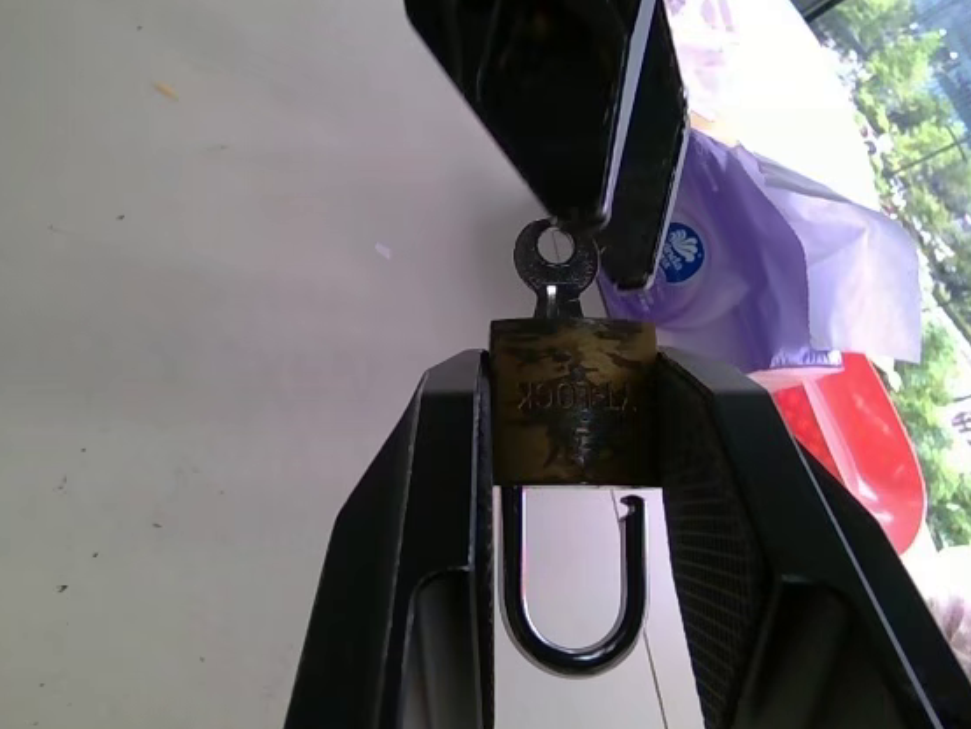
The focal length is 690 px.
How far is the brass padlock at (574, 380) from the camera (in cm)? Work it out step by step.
True size ~ 2.3 cm
Endpoints: (574, 319), (574, 484)
Size in pixels = 484 - 319 = 165 px
Distance = focal length * true size / size in pixels = 690 * 2.3 / 165 = 9.6 cm
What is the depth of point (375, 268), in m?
0.243
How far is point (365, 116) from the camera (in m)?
0.269
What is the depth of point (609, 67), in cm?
8.2
